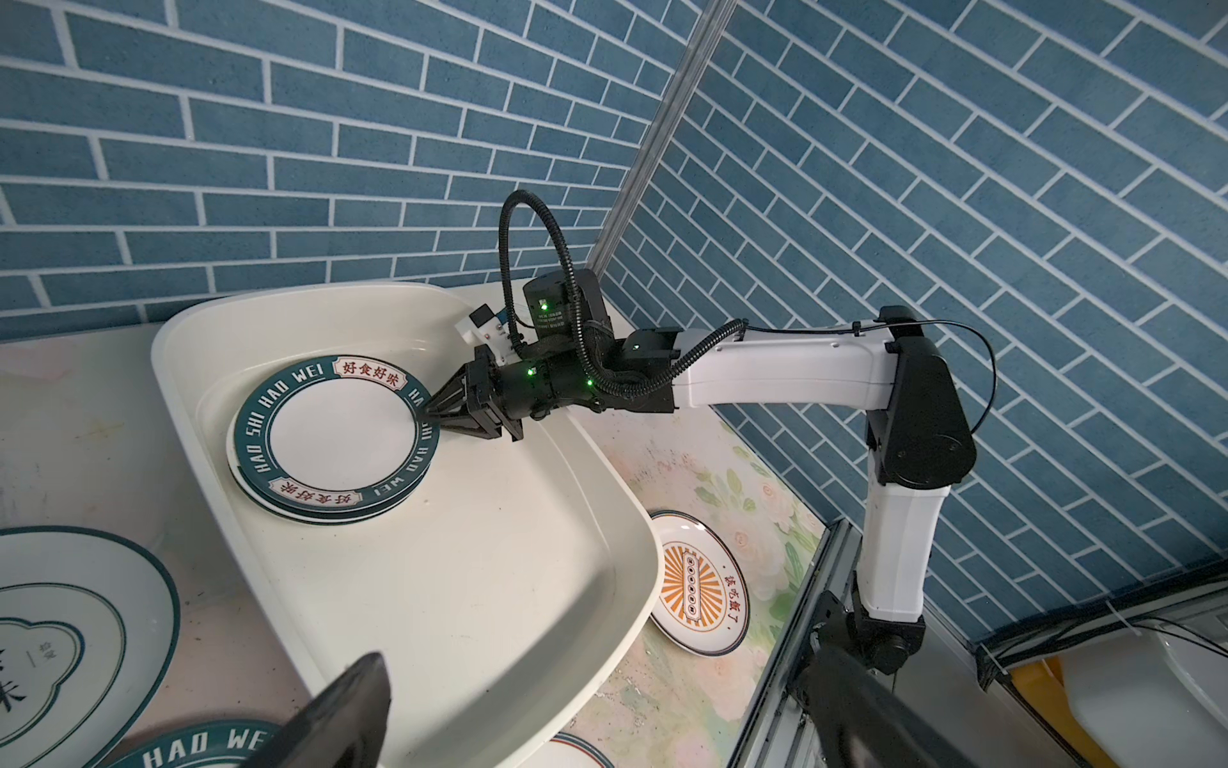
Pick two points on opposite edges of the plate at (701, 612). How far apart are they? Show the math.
Physical size ≈ 16.6 cm
Edges: (699, 520), (700, 654)
Apparent size = √((700 - 699)² + (654 - 520)²) = 134 px
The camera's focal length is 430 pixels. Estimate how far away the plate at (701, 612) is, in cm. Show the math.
Depth = focal length · physical size / apparent size = 430 · 16.6 / 134 = 53.3 cm
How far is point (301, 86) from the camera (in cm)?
42.4
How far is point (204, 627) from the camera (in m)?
0.330
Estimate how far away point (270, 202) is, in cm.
47.5
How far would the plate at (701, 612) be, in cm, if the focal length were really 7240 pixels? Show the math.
Depth = focal length · physical size / apparent size = 7240 · 16.6 / 134 = 896.9 cm
